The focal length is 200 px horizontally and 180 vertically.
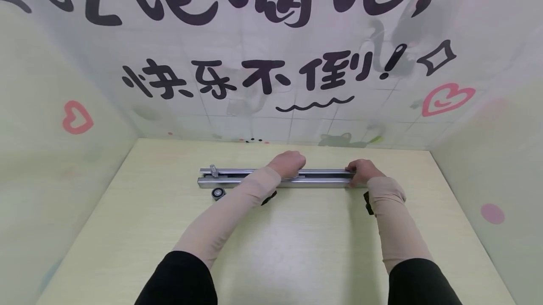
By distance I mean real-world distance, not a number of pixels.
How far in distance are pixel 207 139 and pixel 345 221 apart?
19.80 inches

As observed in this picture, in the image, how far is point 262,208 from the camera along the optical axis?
21.26 inches

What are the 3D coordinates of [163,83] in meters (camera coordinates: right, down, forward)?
(-0.272, -0.176, 0.479)

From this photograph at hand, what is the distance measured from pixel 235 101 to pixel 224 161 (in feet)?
0.685

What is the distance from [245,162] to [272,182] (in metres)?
0.242

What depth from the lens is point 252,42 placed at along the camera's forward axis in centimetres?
39.9

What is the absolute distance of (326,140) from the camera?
0.670m

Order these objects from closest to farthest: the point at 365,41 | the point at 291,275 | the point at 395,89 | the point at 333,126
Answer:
the point at 365,41, the point at 291,275, the point at 395,89, the point at 333,126

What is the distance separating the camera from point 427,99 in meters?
0.525

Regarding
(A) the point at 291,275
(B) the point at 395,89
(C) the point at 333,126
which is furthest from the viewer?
(C) the point at 333,126

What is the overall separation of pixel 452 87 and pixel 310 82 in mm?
349

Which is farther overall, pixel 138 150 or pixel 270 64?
pixel 138 150

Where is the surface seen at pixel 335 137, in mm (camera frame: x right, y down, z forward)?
(185, -47, 657)

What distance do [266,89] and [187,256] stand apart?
1.312 ft

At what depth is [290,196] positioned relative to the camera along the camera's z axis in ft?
1.869

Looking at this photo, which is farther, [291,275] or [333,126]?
[333,126]

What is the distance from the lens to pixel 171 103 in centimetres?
53.2

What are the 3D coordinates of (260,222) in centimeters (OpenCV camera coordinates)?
(-4.7, 20.1, 51.2)

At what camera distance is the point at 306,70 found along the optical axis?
44.7cm

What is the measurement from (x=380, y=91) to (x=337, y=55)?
0.534 feet

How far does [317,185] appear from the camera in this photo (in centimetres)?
59.5

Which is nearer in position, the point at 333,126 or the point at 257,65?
the point at 257,65

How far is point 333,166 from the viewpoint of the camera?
0.781 m
